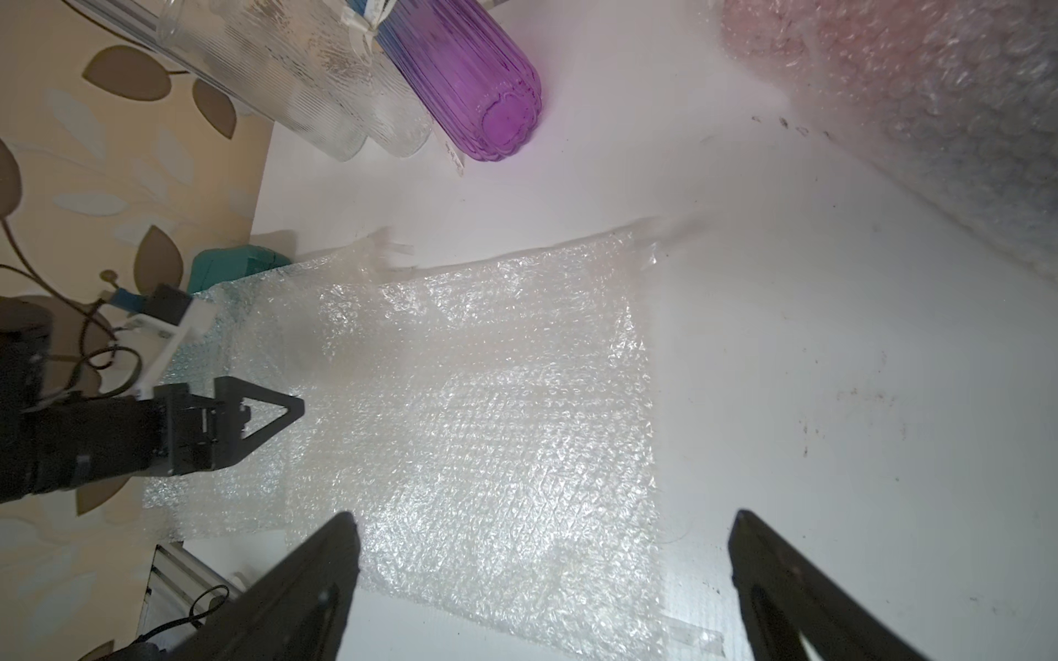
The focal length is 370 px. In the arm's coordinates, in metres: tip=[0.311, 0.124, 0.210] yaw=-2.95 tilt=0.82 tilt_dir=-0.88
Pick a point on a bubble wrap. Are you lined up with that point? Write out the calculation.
Bubble wrap: pixel (468, 377)
Spot straight below the gripper: (660, 463)
Gap right in the image ~ -0.171 m
Gap up in the image ~ 0.064 m
Image right, in the arm's axes = (cos(yaw), sin(yaw)) = (cos(-2.95), sin(-2.95)) = (-0.982, -0.190)
Image up, in the arm's axes = (-sin(yaw), cos(yaw)) = (0.190, -0.982)
Move = gap right * image right + gap up * image up = -0.171 * (-0.982, -0.190) + 0.064 * (0.190, -0.982) = (0.180, -0.030) m
Target = tip + move = (0.311, 0.124) + (0.180, -0.030) = (0.491, 0.094) m
Distance to move = sqrt(0.180**2 + (-0.030)**2) = 0.182 m
Lined up (within 0.02 m)? 0.182 >= 0.02, so no
